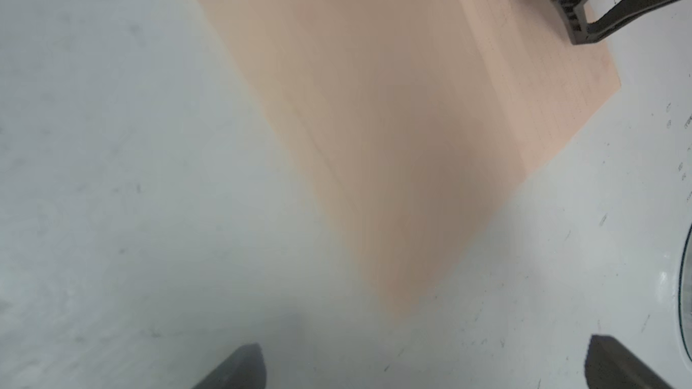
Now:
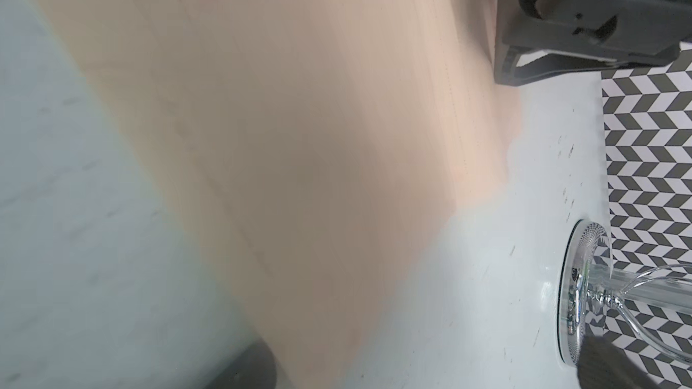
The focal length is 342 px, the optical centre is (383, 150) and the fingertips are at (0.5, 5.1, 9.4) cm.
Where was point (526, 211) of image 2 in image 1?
[616, 180]
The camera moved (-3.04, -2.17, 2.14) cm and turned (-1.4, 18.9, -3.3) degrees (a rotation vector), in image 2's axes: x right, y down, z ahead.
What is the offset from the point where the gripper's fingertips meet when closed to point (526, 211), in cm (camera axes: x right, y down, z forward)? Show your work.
Match in image 1: (616, 180)
Lens distortion: small
With the camera's turn undone = (616, 180) rotated by (1.4, -18.9, 3.3) degrees = (475, 176)
Disparity in x = 475 - 526 = -51 px
Pixels from centre = 475 - 383 = 92 px
Depth = (focal length · move right - pixels from centre · move ahead) / disparity = (342 · (-3.04) - 92 · 2.14) / (-51) = (-1039.68 - 196.88) / (-51) = -1236.56 / (-51) = 24.2 cm
Right of the camera ≈ 10.1 cm
Down from the camera ≈ 4.0 cm
Offset = (right, down, depth) - fingertips = (10.1, 4.0, 24.2) - (0.5, 5.1, 9.4) = (9.6, -1.1, 14.8) cm
If I closed now, would that point be between the fingertips? no
